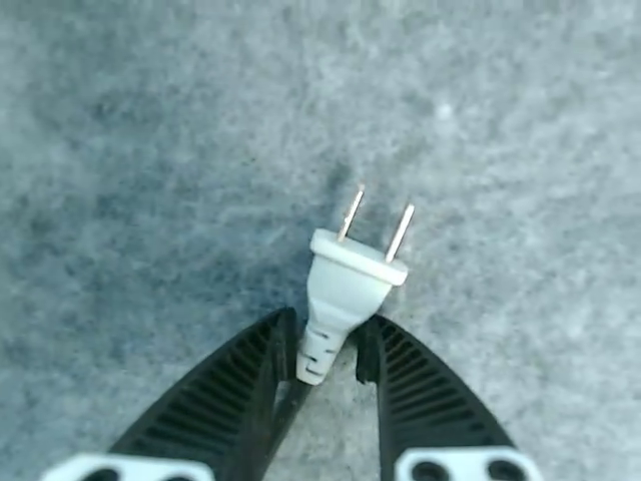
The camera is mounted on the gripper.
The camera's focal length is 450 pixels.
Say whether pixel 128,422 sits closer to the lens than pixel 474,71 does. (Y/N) N
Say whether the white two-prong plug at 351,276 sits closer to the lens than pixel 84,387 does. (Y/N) Y
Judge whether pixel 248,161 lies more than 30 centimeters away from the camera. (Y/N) N
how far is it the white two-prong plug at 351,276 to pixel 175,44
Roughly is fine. 7 centimeters
